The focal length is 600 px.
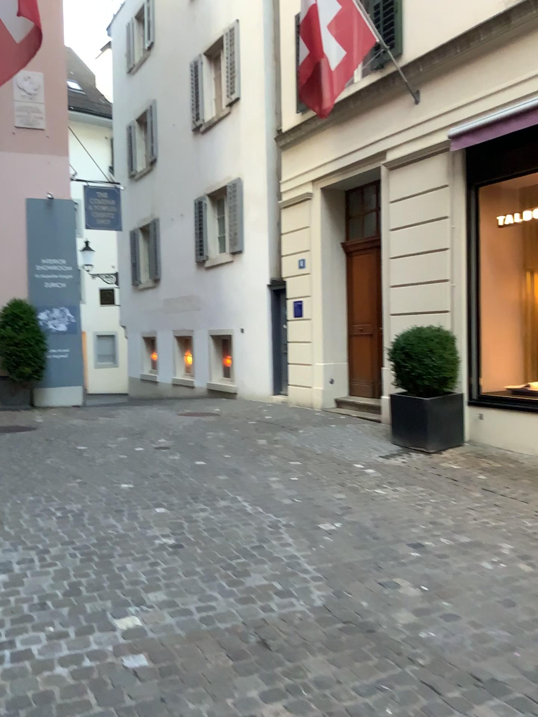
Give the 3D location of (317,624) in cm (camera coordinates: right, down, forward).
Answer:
(22, 124, 270)

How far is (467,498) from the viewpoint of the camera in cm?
493

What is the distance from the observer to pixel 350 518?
14.1ft

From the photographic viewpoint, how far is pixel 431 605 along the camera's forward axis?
9.69 ft

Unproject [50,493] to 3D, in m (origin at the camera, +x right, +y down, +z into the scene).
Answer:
(-1.68, 1.10, 4.61)

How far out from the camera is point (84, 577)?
10.1 feet

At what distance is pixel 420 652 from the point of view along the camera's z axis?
250 centimetres

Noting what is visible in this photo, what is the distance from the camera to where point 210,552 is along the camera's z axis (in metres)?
3.52

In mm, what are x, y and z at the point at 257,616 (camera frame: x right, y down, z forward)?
(-46, 1227, 2760)

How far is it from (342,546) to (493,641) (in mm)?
1216

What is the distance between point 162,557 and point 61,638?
96cm

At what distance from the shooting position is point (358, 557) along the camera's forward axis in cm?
355

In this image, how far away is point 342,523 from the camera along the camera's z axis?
4.16 meters

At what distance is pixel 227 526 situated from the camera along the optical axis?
398 cm
